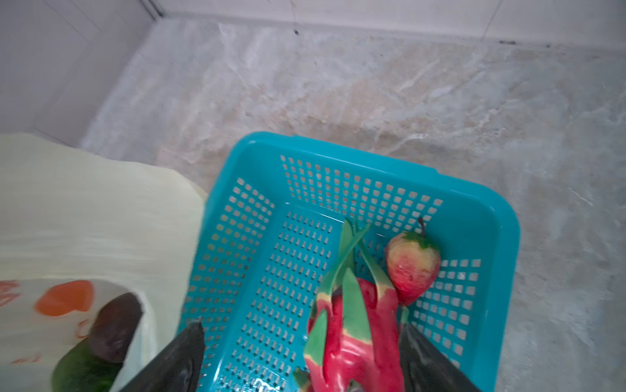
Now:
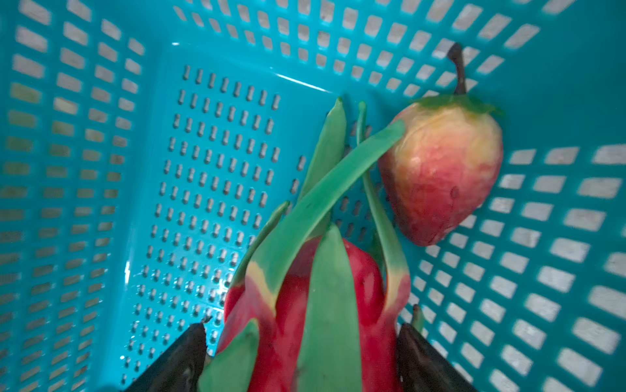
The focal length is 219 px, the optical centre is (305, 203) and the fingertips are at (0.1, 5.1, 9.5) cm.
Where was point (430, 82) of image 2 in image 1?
[411, 230]
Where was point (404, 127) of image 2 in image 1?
[393, 244]
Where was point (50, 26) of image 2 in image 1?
[238, 194]
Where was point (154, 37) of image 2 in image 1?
[277, 200]
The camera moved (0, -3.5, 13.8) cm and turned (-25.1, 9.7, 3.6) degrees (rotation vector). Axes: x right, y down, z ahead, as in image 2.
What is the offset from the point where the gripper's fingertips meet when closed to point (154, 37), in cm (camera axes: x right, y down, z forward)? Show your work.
In image 1: (277, 200)
Lens distortion: small
With the camera's turn undone = (277, 200) rotated by (25.1, -9.7, -3.6) degrees = (229, 98)
Shift in x = 229 - 154 = 75 px
Pixels from centre = 229 - 305 = -76 px
Depth = (focal length * move right - pixels from centre * move ahead) / shift = (219 * 0 - (-76) * 13.8) / 75 = (0 - (-1048.8)) / 75 = 1048.8 / 75 = 14.0 cm
Right of the camera ~ -9.7 cm
Down from the camera ~ -9.9 cm
Offset = (right, down, depth) - fingertips = (-9.7, -9.9, 14.0) - (0.1, 5.1, 9.5) = (-9.8, -15.0, 4.5) cm
Between the fingers? no
